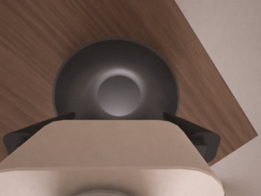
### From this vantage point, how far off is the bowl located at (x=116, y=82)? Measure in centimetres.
20.0 centimetres.

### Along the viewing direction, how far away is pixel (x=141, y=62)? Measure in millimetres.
Its depth is about 175 millimetres.

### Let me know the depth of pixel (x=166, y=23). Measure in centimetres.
Roughly 18.0 centimetres.

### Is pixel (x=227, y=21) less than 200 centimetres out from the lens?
yep

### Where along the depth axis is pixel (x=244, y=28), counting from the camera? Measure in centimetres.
Its depth is about 97.3 centimetres.

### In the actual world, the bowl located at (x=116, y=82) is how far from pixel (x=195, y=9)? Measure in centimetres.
They're about 109.9 centimetres apart.

